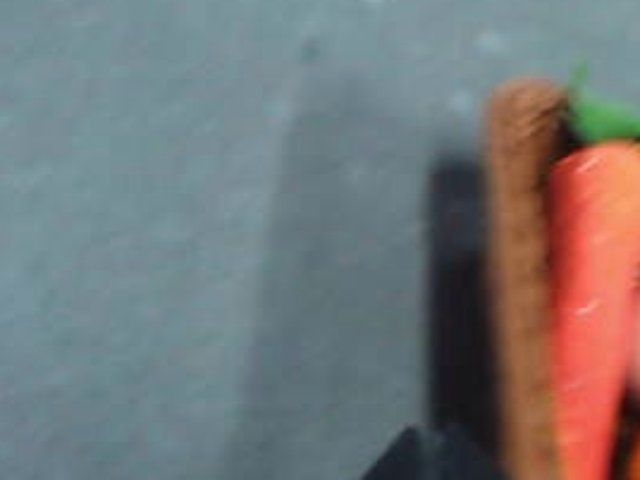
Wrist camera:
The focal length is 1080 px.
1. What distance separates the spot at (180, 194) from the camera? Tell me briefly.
About 0.39 m.
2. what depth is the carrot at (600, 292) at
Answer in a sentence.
That's 0.35 m.
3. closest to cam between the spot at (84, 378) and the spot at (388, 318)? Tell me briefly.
the spot at (84, 378)
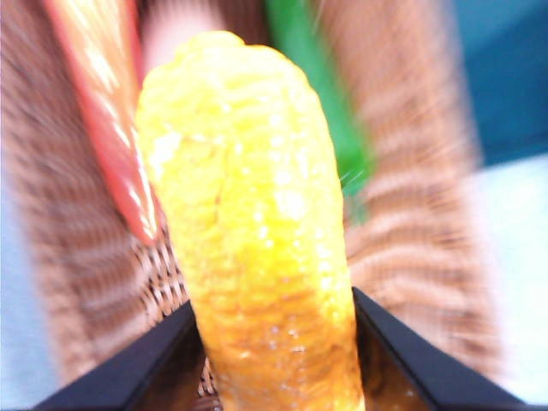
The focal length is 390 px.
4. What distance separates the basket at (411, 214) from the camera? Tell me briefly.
About 0.21 m.
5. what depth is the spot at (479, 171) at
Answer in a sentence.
That's 0.25 m.
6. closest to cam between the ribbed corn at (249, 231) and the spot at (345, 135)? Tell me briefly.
the ribbed corn at (249, 231)
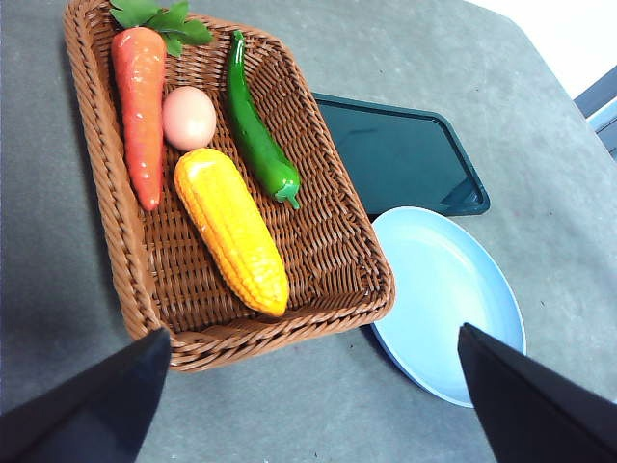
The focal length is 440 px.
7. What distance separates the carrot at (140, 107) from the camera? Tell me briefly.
About 0.32 m.
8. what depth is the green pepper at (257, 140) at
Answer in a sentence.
That's 0.38 m.
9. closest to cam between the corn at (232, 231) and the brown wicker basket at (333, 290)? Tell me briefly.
the corn
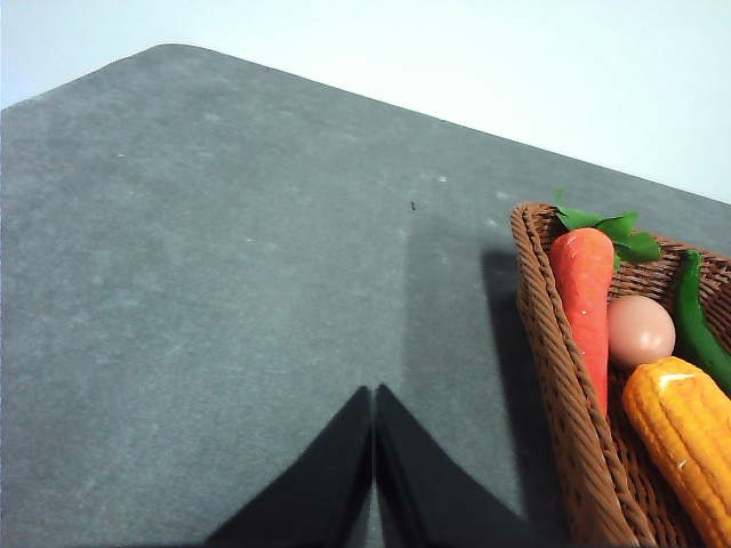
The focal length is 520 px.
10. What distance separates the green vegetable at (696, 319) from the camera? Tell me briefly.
About 0.36 m.
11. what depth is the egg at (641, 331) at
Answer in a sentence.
That's 0.32 m.
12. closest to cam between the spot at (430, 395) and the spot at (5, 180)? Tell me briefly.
the spot at (430, 395)
